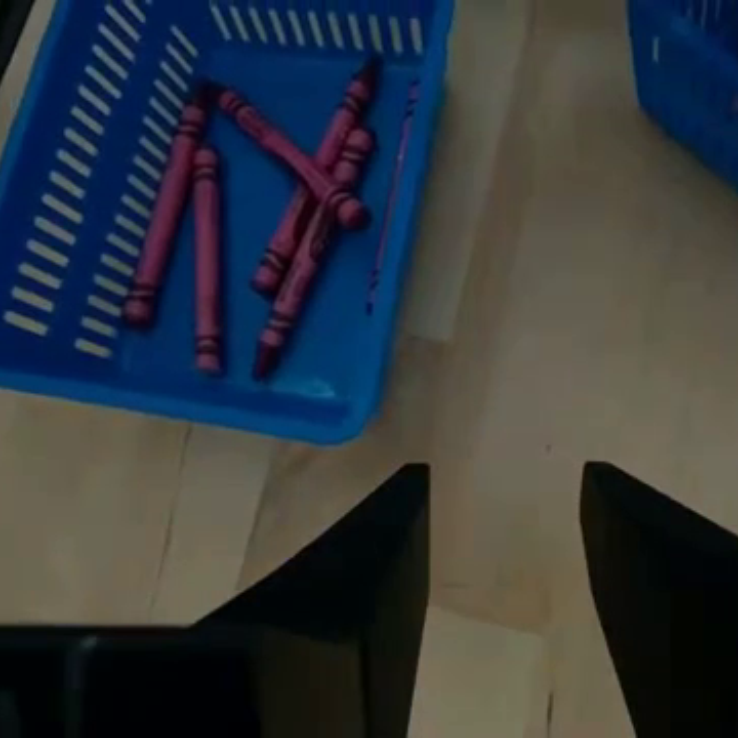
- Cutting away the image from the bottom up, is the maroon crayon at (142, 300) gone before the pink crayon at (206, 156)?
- Yes
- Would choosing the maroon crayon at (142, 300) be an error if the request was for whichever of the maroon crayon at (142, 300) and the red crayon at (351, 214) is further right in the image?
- Yes
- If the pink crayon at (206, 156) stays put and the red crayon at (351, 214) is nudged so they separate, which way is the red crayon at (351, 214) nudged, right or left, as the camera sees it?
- Right
